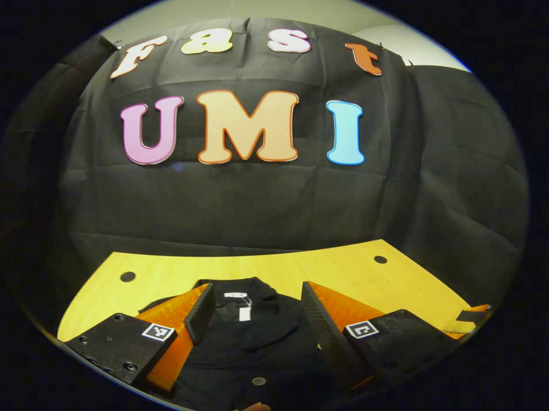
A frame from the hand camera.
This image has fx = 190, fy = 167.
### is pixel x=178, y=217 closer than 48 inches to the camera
Yes

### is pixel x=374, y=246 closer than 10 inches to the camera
No

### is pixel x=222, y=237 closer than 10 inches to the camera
No

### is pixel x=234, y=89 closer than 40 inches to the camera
Yes

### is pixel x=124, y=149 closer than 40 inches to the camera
Yes

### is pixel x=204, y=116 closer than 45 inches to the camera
Yes

